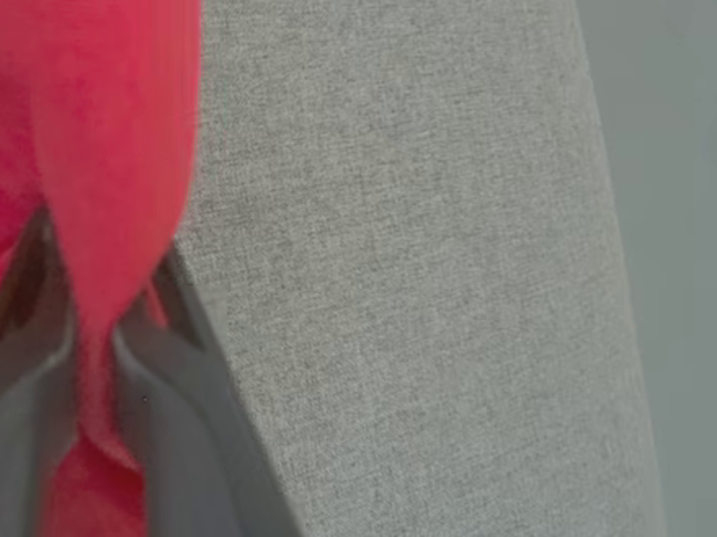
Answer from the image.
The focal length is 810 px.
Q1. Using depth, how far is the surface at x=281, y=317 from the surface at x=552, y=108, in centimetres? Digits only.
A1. 11.8

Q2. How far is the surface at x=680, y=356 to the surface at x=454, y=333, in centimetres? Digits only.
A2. 50.0

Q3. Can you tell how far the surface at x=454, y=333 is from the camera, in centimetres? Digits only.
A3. 24.9

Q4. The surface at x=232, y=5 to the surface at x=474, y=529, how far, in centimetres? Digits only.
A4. 15.8

